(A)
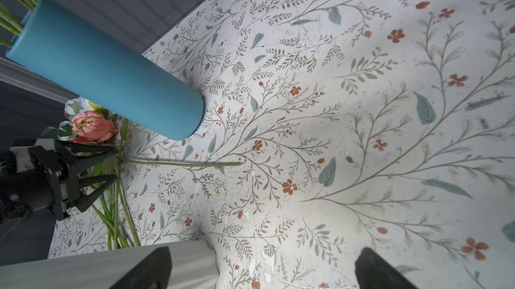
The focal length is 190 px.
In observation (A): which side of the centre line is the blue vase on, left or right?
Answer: Left
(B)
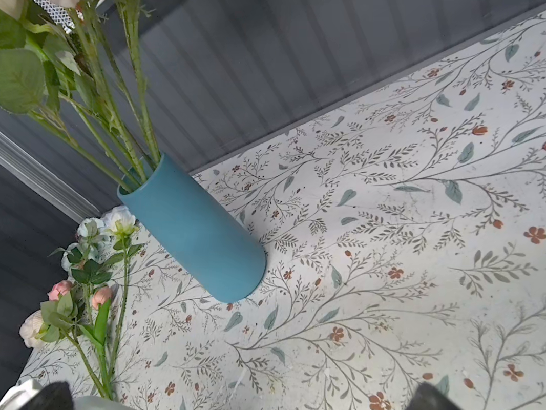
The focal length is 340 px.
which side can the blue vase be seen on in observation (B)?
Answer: Left
